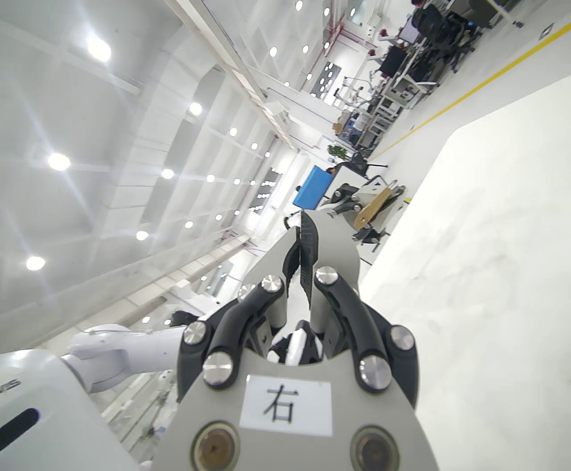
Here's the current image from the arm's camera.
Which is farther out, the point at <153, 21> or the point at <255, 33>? The point at <255, 33> is farther.
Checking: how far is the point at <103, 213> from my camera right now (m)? Approximately 3.07 m.
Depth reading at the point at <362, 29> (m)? It's about 5.77 m away.
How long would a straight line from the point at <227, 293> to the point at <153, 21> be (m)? 6.10 m or so.
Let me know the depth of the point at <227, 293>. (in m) 6.34 m or so.
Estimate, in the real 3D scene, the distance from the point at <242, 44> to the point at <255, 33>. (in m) Approximately 0.39 m.
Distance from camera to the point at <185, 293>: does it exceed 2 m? yes
